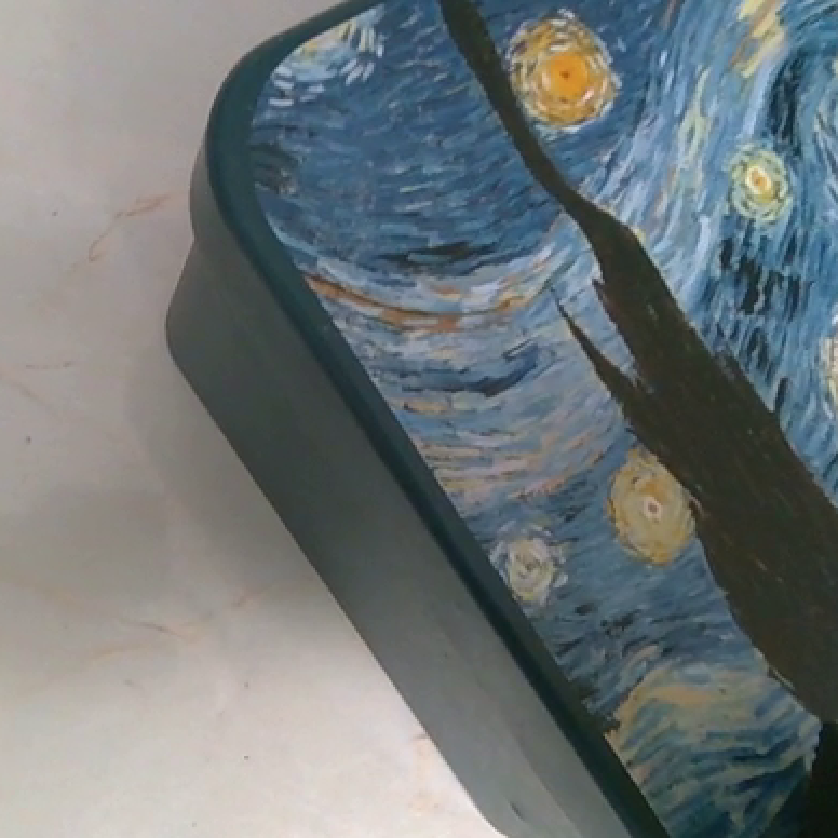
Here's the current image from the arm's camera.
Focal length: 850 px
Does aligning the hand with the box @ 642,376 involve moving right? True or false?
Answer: true
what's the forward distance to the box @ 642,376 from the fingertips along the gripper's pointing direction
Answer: 20 mm forward.
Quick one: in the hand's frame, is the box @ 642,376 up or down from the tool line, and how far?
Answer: 39 mm up.
